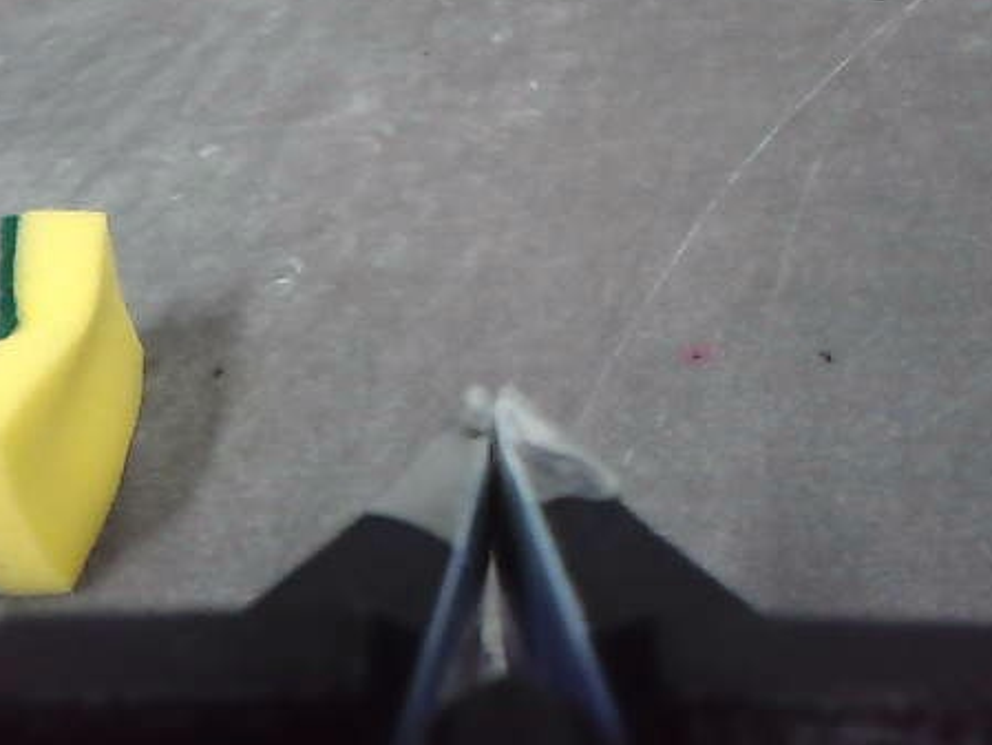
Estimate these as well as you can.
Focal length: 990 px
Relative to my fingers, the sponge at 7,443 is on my left.
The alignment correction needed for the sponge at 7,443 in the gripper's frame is 11.7cm to the left and 6.3cm down.
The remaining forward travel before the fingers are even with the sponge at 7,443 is 9.2cm.
